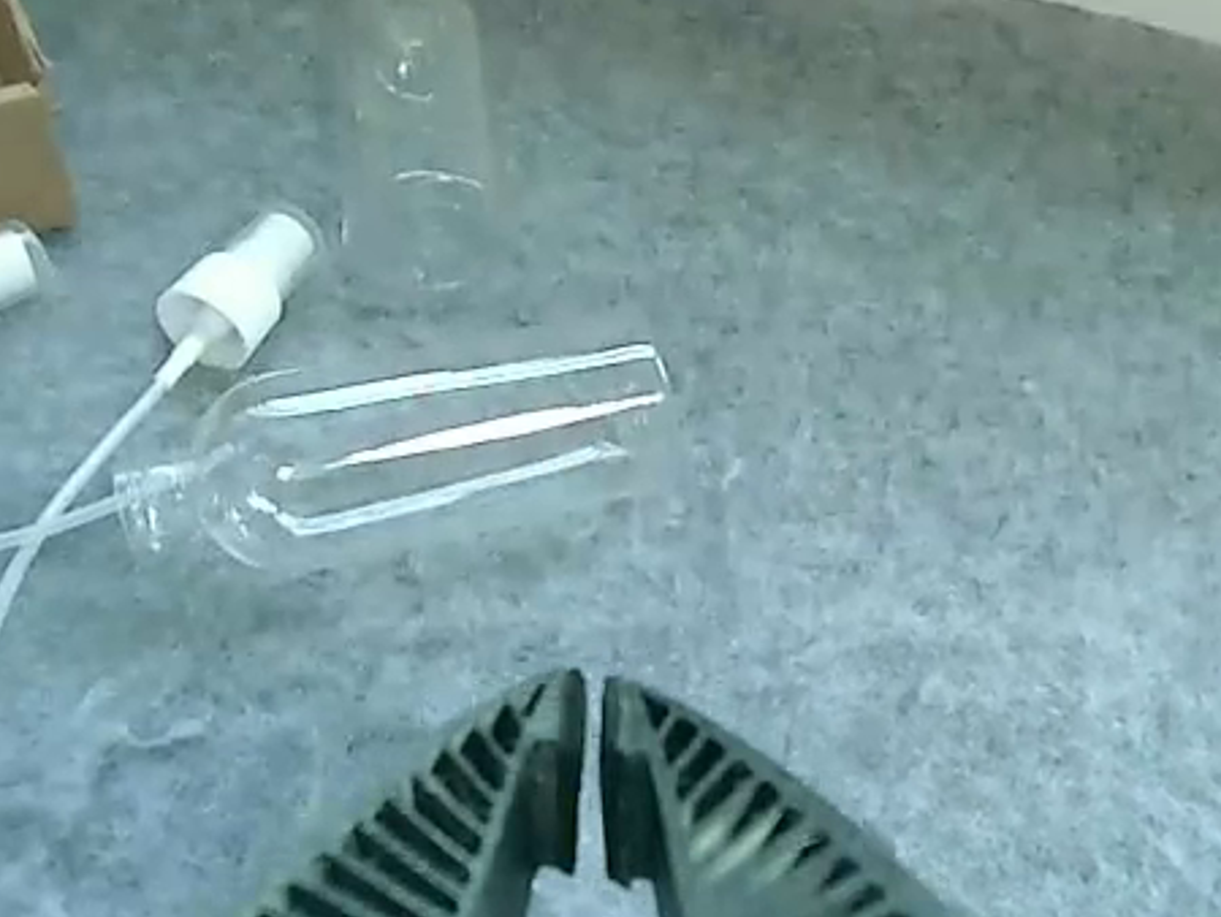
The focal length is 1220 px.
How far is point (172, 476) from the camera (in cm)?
26.6
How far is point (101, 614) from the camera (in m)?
0.245
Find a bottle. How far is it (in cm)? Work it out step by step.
Location: (310, 473)
Endpoints: (119, 488), (654, 442)
Size in the image = √((654 - 119)² + (488 - 442)²) = 537 px
True size ≈ 11.8 cm
Distance = focal length · true size / size in the image = 1220 · 11.8 / 537 = 26.8 cm
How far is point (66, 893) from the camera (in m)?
0.213
